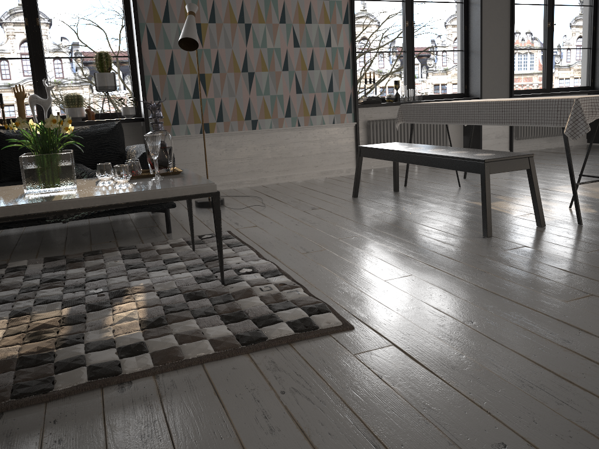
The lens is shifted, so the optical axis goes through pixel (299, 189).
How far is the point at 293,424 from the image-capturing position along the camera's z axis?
1.38 m

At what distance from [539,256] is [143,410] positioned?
207 cm

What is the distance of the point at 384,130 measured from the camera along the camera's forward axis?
6297mm

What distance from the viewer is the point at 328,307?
2.09m

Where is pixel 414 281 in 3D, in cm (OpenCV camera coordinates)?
(53, 43, 240)

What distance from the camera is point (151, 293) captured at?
2380 mm

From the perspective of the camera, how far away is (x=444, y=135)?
6645 mm

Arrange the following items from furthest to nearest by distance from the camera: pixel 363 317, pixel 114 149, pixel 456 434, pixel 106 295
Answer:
pixel 114 149, pixel 106 295, pixel 363 317, pixel 456 434

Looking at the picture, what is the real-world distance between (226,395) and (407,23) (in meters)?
5.55

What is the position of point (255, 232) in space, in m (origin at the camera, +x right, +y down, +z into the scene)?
(-0.30, 0.30, 3.49)

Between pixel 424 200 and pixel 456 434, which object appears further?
pixel 424 200

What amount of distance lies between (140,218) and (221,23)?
222 cm

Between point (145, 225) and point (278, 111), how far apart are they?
7.19 feet

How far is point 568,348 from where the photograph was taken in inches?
67.0

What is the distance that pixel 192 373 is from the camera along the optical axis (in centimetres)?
168

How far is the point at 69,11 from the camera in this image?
1262 inches

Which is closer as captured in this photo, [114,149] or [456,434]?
[456,434]

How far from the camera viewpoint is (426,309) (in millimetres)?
2076

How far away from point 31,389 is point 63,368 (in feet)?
0.42

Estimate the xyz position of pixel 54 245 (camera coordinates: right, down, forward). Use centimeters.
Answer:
(-164, 38, 346)

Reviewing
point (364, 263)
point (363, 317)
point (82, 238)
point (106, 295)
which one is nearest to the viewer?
point (363, 317)

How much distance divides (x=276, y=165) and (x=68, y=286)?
3.26m

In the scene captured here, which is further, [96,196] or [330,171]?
[330,171]
